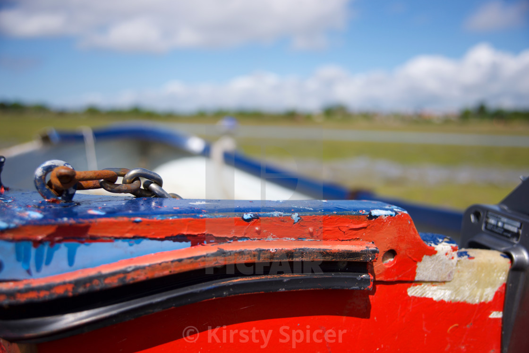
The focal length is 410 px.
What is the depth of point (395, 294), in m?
0.46
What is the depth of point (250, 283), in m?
0.41
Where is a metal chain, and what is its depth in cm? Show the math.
Location: (96, 180)
Edge pixels: (35, 178), (181, 197)
Apparent size = sqrt((181 - 35)^2 + (197 - 178)^2) = 147 px
Real size: about 14.0 cm
Distance from the camera = focal length * real size / apparent size = 410 * 14.0 / 147 = 39.0 cm
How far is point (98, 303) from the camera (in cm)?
37.5
